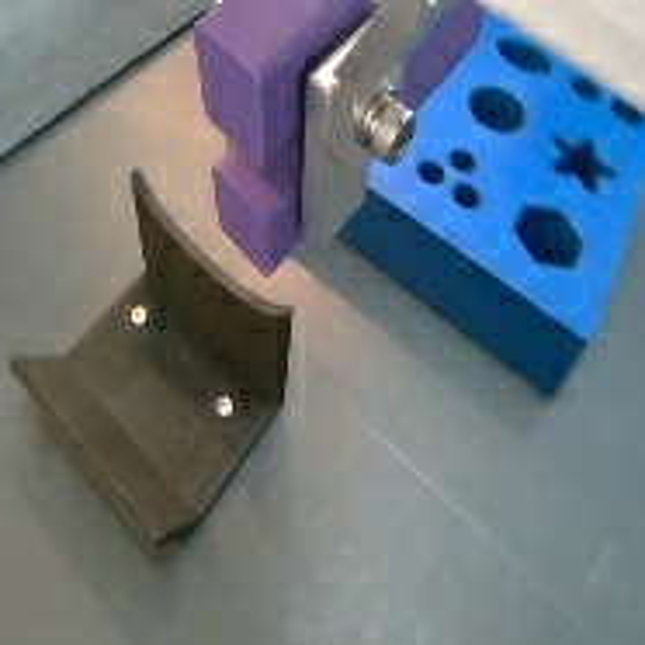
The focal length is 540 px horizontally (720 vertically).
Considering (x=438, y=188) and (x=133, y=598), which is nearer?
(x=133, y=598)

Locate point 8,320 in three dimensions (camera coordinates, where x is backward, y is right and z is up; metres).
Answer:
(-0.341, -0.209, 0.000)

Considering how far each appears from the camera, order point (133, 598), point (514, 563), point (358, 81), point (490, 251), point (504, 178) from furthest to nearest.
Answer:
point (504, 178)
point (490, 251)
point (514, 563)
point (133, 598)
point (358, 81)

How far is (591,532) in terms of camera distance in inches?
13.03

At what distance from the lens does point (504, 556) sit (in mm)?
318

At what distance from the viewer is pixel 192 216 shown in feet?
1.31

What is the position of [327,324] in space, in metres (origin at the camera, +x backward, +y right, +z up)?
(-0.373, 0.003, -0.001)

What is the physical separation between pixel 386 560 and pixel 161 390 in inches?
5.91

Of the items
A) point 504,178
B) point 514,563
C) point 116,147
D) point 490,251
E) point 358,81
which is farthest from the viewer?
point 116,147

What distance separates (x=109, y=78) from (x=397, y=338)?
30.2cm

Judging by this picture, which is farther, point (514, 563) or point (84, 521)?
point (514, 563)

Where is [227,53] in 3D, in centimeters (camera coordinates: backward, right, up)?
(-11.7, -2.1, 4.5)

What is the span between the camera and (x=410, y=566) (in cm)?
30.8

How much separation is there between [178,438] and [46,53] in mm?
281

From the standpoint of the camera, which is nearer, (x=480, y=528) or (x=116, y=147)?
(x=480, y=528)

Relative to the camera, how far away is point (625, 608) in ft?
1.03

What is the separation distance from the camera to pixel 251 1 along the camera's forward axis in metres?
0.12

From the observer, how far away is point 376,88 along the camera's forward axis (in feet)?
0.37

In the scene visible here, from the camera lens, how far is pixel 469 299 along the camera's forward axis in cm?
36.4

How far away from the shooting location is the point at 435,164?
15.08 inches

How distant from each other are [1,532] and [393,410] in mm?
233

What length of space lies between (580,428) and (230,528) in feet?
0.73

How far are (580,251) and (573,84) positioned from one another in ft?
0.48
